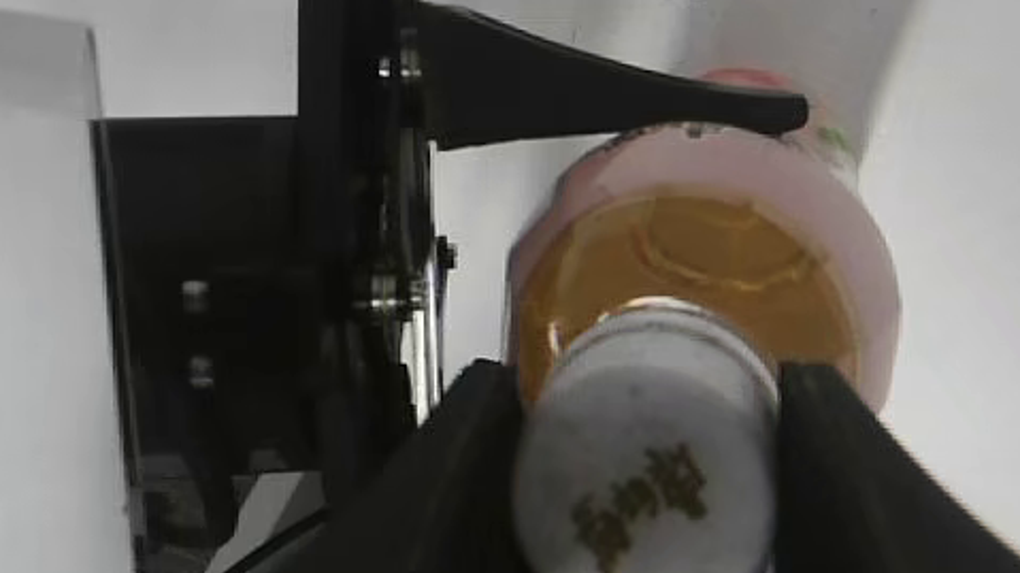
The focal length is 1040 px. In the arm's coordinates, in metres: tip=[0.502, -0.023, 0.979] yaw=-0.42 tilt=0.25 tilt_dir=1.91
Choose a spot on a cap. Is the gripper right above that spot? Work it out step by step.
Cap: at (646, 499)
Going straight down, the gripper lands at: (651, 444)
Gap right in the image ≈ 0.001 m
Gap up in the image ≈ 0.000 m
Image right, in the arm's axes = (cos(yaw), sin(yaw)) = (cos(-0.42), sin(-0.42)) = (0.913, -0.408)
Image up, in the arm's axes = (-sin(yaw), cos(yaw)) = (0.408, 0.913)
Move = gap right × image right + gap up × image up = 0.001 × (0.913, -0.408) + 0.000 × (0.408, 0.913) = (0.001, 0.000) m
New position = tip + move = (0.502, -0.023) + (0.001, 0.000) = (0.503, -0.023) m
Distance to move = √(0.001² + 0.000²) = 0.001 m
Lined up (within 0.02 m)? 0.001 < 0.02, so yes
